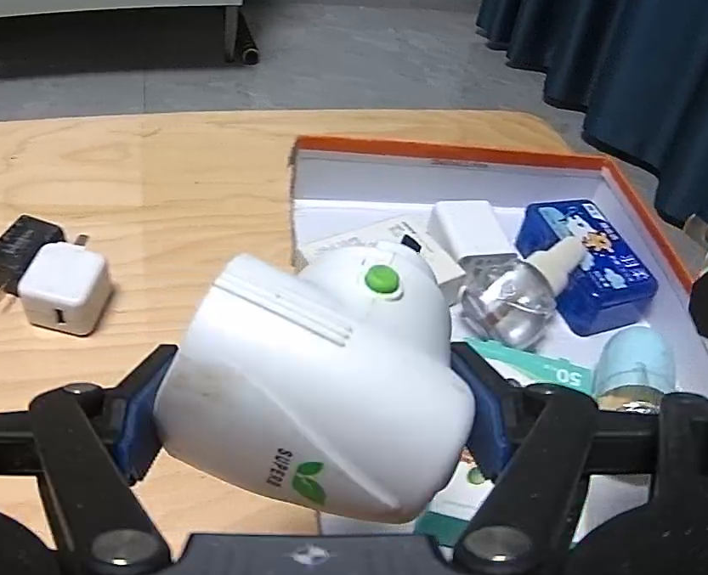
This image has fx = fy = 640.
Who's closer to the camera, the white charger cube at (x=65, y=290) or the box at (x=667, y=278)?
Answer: The white charger cube.
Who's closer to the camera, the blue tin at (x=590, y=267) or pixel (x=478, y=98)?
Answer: The blue tin at (x=590, y=267).
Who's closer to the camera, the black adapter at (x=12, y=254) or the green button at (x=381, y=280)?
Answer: The green button.
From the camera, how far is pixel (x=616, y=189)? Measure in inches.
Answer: About 16.5in.
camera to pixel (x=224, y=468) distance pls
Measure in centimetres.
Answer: About 12.0cm.
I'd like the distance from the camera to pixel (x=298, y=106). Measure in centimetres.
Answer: About 125.1cm.
